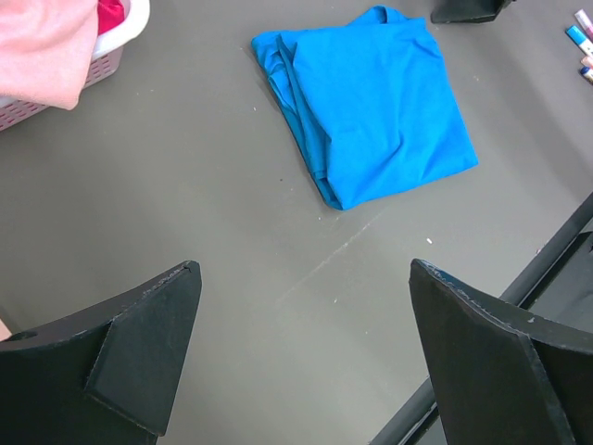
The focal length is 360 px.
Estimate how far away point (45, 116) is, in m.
0.349
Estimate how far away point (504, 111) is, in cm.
50.8
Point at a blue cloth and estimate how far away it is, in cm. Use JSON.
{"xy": [363, 92], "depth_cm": 41.4}
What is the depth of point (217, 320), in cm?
36.7
